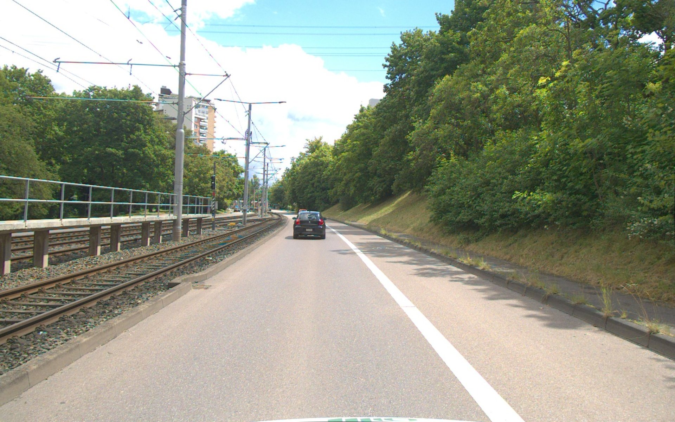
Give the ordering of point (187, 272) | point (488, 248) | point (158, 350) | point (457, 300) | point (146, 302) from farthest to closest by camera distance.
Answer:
point (488, 248) → point (187, 272) → point (457, 300) → point (146, 302) → point (158, 350)

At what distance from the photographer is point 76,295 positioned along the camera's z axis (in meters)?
10.3

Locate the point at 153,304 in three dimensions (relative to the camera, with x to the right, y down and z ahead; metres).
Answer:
(-2.79, 1.36, 8.34)

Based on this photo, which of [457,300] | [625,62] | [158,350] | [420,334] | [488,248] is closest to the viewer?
[158,350]

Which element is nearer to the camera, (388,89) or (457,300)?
(457,300)

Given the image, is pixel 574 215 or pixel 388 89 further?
pixel 388 89

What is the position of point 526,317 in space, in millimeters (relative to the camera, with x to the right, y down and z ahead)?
(2695, 1540, 8365)

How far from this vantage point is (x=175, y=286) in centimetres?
1066

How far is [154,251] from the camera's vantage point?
19.9 meters

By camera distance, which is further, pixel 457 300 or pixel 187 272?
pixel 187 272

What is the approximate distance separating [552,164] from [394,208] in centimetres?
4318

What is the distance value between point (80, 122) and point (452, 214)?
70.0 metres

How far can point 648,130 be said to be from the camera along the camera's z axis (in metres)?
12.2

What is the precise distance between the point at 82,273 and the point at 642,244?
38.1 feet

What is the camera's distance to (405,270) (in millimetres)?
14671

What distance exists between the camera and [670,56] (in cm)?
1151

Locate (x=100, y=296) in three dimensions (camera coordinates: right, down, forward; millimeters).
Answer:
(-3967, 1390, 9291)

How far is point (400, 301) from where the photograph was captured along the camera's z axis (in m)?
9.70

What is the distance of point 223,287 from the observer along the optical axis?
11263mm

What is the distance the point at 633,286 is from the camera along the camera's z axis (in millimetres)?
10017

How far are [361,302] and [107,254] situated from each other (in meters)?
11.3

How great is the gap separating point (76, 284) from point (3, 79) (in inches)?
2742

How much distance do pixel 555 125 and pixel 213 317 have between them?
1009 centimetres
